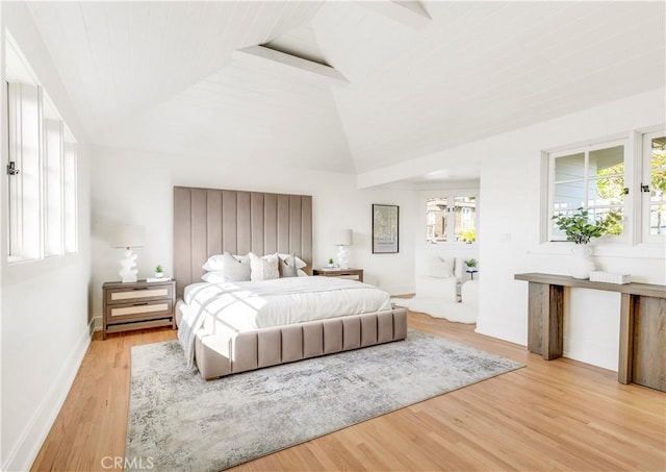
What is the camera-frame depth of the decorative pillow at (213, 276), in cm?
464.1
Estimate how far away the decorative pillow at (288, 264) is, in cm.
493.4
